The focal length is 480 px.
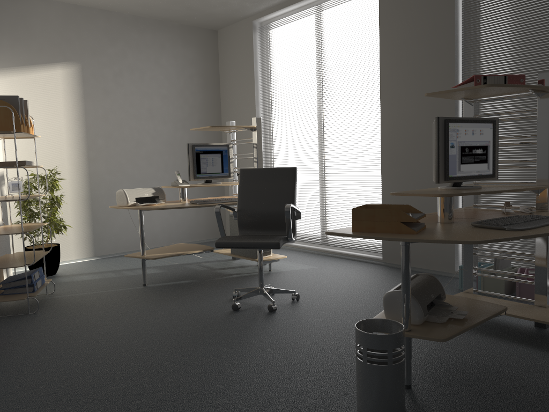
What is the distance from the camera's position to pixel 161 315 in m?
3.48

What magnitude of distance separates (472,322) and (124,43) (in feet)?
17.2

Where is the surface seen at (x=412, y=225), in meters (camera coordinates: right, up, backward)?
(0.67, -0.09, -2.29)

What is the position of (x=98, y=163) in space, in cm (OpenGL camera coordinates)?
(-213, 51, -575)

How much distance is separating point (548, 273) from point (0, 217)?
434cm

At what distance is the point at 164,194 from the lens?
4.63 m

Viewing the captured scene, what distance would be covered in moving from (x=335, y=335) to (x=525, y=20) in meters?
2.87

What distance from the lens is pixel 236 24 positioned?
21.1 feet

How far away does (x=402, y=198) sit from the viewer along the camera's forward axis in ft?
15.3

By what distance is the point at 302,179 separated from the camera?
19.6 feet

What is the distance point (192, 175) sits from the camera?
4.78 metres

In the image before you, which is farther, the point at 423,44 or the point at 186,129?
the point at 186,129

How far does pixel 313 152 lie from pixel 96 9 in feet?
10.2

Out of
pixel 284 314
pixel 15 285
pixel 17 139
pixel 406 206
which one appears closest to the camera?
pixel 406 206

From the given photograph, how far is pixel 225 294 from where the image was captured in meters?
3.98

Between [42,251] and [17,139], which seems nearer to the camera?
[42,251]

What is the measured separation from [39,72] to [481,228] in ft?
16.2

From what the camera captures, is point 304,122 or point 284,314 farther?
point 304,122

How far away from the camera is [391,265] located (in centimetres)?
479

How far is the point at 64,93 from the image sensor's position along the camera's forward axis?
5.46 metres

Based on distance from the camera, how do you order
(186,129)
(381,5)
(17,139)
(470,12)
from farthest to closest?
(186,129)
(17,139)
(381,5)
(470,12)

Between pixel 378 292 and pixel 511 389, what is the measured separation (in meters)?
1.72

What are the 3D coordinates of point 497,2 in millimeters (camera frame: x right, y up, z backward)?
(1828, 1670, -3902)
